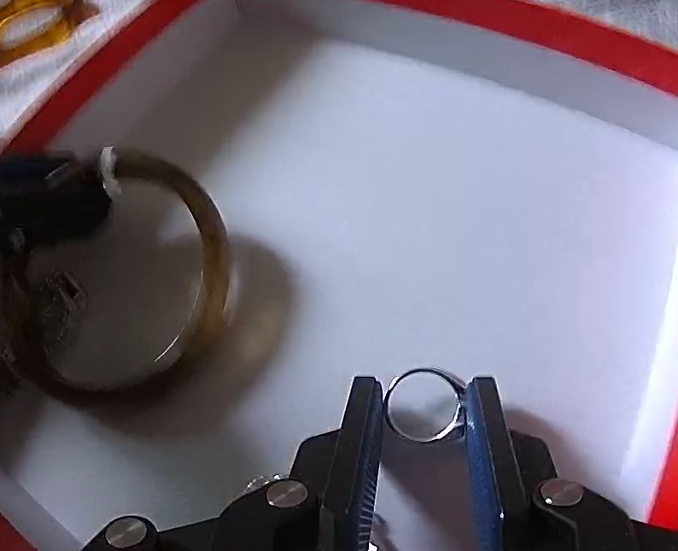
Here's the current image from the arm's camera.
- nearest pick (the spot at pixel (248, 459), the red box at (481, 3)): the spot at pixel (248, 459)
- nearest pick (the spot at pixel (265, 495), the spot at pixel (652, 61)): the spot at pixel (265, 495)
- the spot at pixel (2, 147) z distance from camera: 14 cm
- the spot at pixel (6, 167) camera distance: 13 cm
